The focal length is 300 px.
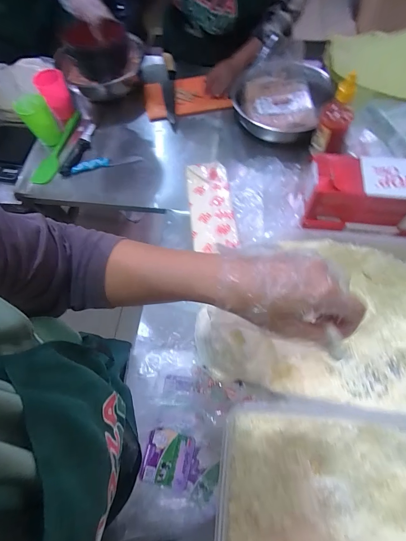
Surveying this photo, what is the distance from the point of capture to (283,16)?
770 millimetres

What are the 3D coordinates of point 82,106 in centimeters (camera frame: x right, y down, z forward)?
(-37.5, -51.0, 91.7)

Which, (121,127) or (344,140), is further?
(121,127)

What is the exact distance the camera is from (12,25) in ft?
3.076

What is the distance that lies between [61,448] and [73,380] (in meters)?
0.064

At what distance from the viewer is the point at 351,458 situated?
1.317 feet

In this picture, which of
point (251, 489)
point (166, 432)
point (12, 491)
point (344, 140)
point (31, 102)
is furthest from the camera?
point (31, 102)

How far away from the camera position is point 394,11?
1413 millimetres

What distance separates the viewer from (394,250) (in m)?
0.550

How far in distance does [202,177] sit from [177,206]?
109mm

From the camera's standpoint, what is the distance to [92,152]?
2.599 feet

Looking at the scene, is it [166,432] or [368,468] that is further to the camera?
[166,432]

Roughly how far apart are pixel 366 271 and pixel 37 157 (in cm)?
85.7

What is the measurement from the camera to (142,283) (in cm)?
31.3

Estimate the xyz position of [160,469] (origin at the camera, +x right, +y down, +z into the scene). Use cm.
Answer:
(-7.0, 32.8, 49.7)

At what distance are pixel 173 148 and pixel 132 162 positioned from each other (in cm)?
11.6

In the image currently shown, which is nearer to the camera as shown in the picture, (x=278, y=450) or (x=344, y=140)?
(x=278, y=450)

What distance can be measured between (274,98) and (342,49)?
0.761ft

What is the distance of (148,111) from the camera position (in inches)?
33.99

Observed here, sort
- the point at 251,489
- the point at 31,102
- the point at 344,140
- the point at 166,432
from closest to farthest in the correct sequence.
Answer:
the point at 251,489 → the point at 166,432 → the point at 344,140 → the point at 31,102

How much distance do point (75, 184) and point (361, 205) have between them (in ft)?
2.153

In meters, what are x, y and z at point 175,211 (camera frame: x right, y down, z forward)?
(-0.068, -0.144, 0.720)

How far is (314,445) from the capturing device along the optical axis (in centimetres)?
39.2
